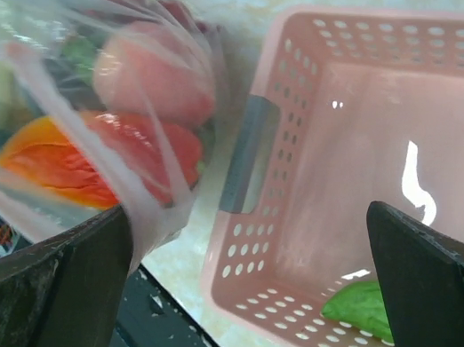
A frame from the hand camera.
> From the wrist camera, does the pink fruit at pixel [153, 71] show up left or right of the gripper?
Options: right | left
left
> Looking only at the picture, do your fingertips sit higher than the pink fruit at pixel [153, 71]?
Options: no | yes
no
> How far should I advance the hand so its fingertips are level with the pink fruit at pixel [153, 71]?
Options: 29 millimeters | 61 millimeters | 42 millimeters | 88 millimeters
88 millimeters
